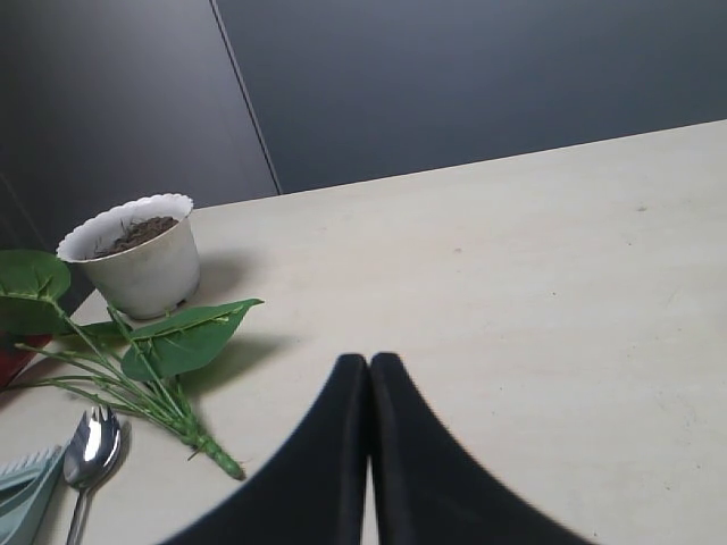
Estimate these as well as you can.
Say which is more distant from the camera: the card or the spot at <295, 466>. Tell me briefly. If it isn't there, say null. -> null
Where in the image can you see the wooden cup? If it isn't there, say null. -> null
